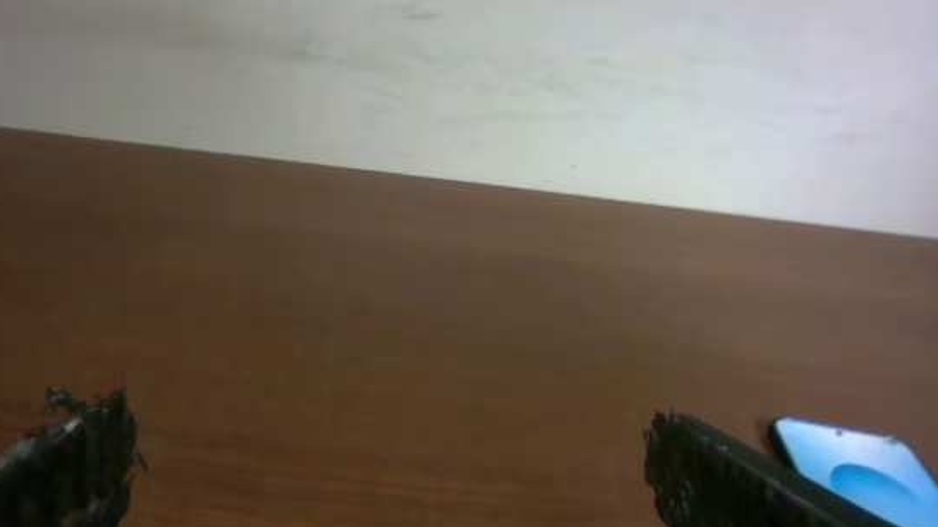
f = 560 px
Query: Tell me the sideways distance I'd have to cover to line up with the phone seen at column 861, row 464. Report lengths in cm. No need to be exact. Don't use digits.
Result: Right by twenty-six centimetres
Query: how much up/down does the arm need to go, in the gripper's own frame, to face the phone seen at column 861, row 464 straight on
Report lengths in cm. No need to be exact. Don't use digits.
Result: Down by eighteen centimetres
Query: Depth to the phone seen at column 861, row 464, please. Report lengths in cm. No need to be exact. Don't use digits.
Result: Thirty-one centimetres
